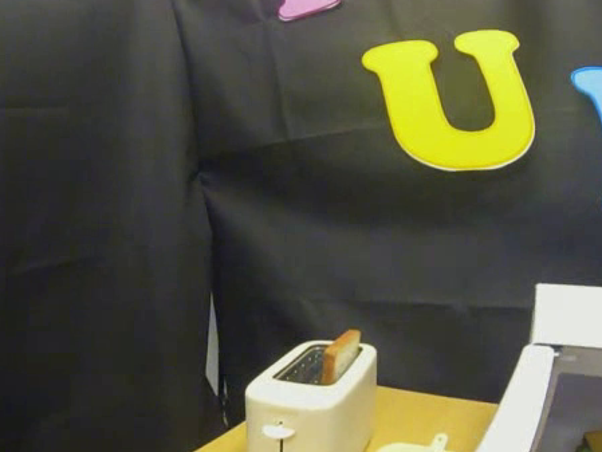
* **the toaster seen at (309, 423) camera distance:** 41.9 centimetres
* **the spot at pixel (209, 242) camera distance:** 105.5 centimetres
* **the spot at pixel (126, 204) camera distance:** 86.3 centimetres
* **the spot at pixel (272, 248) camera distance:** 98.8 centimetres
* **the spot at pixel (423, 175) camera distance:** 83.2 centimetres
